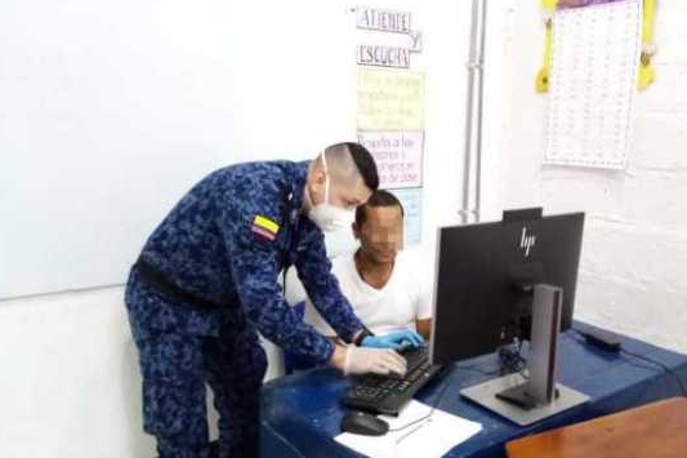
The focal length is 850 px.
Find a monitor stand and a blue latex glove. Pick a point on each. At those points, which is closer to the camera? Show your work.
Monitor stand: at (540, 370), depth ≈ 219.0 cm
Blue latex glove: at (395, 339), depth ≈ 259.9 cm
Compare the depths: 219.0 < 259.9
Answer: monitor stand
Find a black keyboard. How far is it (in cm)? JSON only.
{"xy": [392, 386], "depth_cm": 226.5}
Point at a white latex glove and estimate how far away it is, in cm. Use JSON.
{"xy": [373, 361], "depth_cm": 233.1}
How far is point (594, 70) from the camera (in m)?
3.185
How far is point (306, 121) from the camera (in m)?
2.983
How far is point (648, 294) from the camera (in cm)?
311.6
